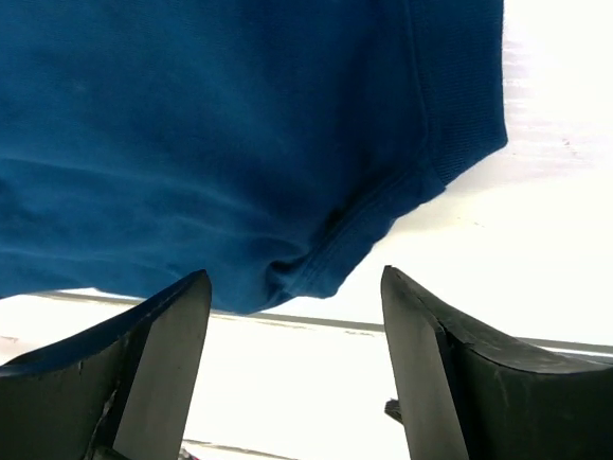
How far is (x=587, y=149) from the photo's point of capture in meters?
0.132

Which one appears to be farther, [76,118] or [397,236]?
[397,236]

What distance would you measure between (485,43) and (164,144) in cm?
10.6

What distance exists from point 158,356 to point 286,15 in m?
0.094

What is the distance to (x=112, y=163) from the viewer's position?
0.498ft

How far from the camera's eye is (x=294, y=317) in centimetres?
26.4

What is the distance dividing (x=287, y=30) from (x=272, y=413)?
0.396 m

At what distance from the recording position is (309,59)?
122 millimetres

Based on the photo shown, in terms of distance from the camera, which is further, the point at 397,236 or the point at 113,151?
the point at 397,236

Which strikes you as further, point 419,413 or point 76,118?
point 76,118

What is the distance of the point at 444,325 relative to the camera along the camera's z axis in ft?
0.303

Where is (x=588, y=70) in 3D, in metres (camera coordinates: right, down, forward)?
(0.078, -0.044, 0.113)

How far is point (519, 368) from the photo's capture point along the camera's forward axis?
2.46 inches

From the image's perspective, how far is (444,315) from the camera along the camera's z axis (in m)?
0.099

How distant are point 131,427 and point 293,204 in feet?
0.302

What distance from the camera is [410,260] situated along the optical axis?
195 mm

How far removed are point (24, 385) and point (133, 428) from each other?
0.038m

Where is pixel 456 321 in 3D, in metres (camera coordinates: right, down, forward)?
(0.034, 0.021, 0.095)

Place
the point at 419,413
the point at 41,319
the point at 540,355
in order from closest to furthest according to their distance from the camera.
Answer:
the point at 540,355, the point at 419,413, the point at 41,319

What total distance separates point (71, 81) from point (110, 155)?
0.027 meters

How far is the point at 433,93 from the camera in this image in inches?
4.63

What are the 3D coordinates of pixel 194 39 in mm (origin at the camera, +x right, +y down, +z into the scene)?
(-33, -55, 120)

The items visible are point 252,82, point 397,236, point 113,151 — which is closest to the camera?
point 252,82
